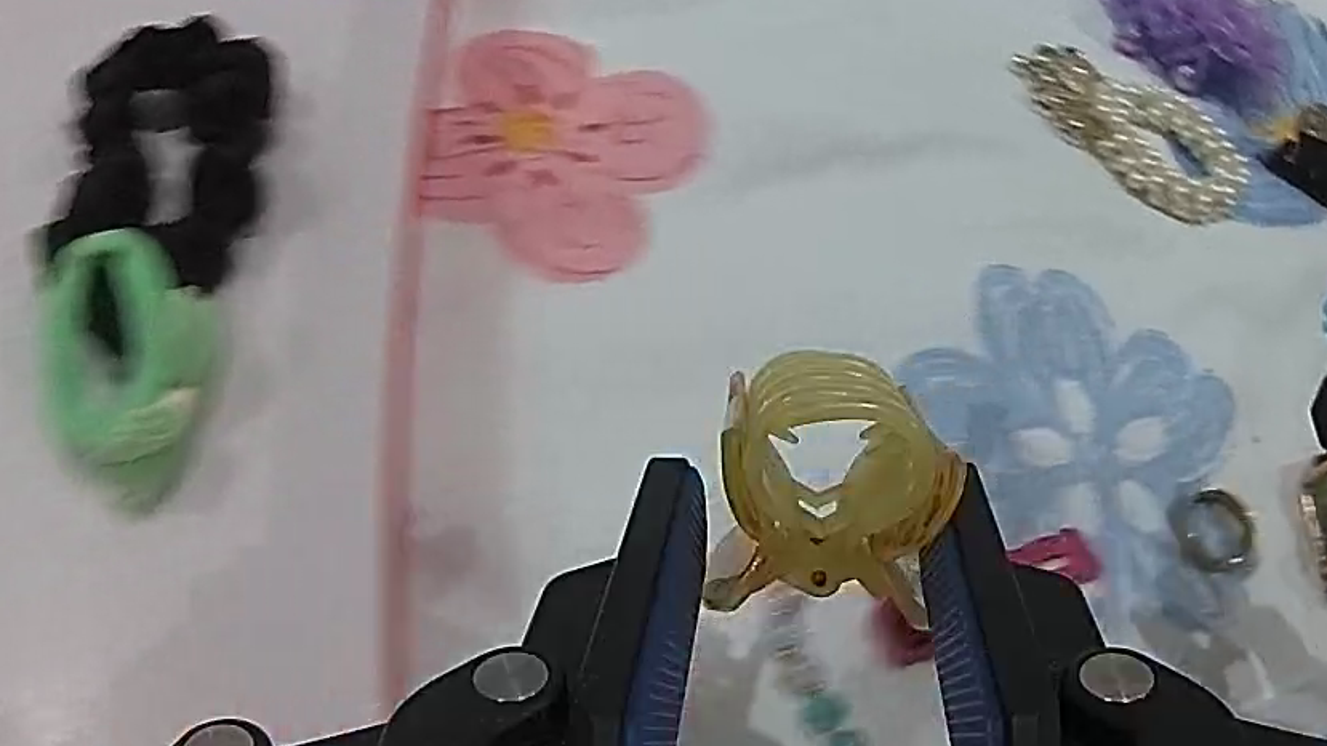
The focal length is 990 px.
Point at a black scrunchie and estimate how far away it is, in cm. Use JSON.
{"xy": [173, 140], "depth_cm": 19.9}
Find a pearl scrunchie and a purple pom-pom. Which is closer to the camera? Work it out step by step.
Pearl scrunchie: pixel (1135, 135), depth ~ 32.1 cm
Purple pom-pom: pixel (1183, 13), depth ~ 35.5 cm
Depths: 32.1 < 35.5
Answer: pearl scrunchie
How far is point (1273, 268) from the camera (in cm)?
31.2
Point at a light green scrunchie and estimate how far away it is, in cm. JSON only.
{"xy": [127, 365], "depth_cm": 16.3}
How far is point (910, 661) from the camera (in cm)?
19.8
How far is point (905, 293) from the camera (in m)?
0.26
